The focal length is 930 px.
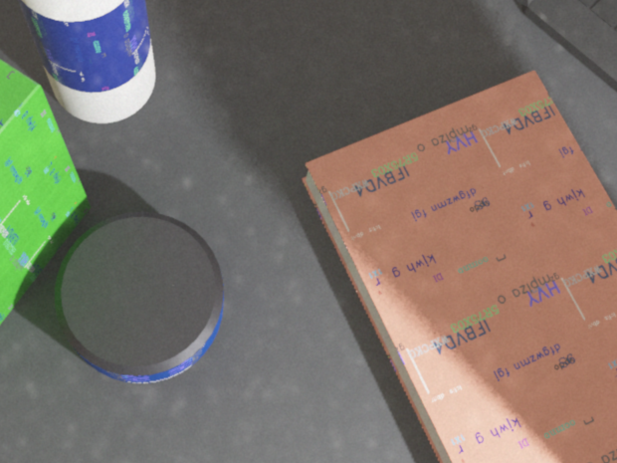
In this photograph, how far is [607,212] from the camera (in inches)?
20.15

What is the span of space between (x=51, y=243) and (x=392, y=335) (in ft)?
0.606

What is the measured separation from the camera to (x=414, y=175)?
1.666 feet

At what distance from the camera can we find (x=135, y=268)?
0.468 meters

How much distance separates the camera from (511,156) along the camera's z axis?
516 millimetres

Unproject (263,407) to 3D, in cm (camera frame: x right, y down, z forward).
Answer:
(-2.4, 9.2, 48.9)

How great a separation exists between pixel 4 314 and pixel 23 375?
0.111 ft

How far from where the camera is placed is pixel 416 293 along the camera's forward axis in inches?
19.23

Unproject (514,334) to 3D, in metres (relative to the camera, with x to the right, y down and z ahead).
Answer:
(0.106, 0.053, 0.487)

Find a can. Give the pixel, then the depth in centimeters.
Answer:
(139,297), 46.4 centimeters

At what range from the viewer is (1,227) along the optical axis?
413 millimetres

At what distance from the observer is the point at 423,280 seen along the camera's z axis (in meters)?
0.491

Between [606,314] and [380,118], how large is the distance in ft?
0.543

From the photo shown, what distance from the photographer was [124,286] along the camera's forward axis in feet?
1.526
